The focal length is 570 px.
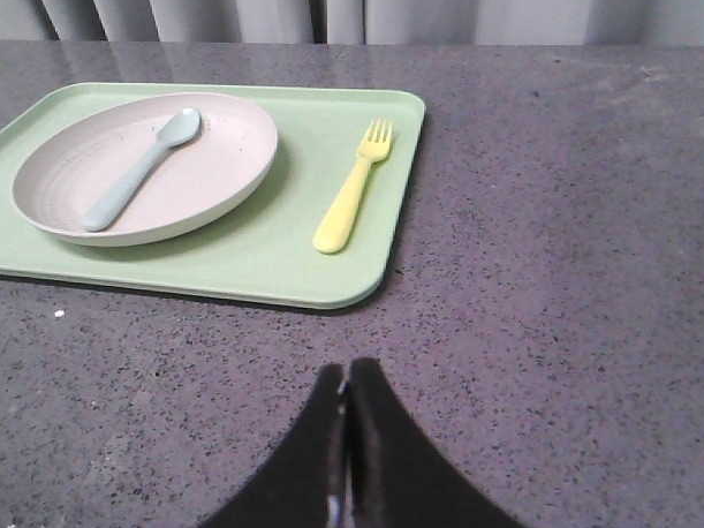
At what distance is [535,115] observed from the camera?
0.484 meters

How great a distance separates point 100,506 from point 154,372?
2.88 inches

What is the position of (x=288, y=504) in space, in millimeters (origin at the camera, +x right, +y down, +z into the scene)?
(-7, 28, 68)

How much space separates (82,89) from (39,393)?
0.383m

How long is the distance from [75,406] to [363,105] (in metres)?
0.348

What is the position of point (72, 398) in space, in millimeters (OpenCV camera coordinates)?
(-150, 72, 307)

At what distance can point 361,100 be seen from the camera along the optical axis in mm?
523

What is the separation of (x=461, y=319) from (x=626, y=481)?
111 millimetres

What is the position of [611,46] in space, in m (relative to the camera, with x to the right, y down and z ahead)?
(0.260, -0.218, 0.571)

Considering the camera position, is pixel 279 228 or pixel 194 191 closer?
pixel 279 228

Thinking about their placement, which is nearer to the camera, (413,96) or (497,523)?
(497,523)

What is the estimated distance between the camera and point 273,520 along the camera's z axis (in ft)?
0.211

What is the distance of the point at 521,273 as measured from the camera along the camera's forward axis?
347 mm

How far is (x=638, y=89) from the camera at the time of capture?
503mm

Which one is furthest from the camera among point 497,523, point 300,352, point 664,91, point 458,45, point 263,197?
point 458,45

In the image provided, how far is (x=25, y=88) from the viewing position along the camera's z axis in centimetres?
61.9

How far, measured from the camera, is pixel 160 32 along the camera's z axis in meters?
0.689

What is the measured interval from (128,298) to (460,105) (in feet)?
1.073

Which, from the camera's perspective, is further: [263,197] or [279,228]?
[263,197]

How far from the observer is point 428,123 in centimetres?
49.1

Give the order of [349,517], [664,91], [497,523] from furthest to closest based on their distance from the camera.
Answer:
[664,91], [349,517], [497,523]

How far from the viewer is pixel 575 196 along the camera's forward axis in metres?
0.398

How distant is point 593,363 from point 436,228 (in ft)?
0.441
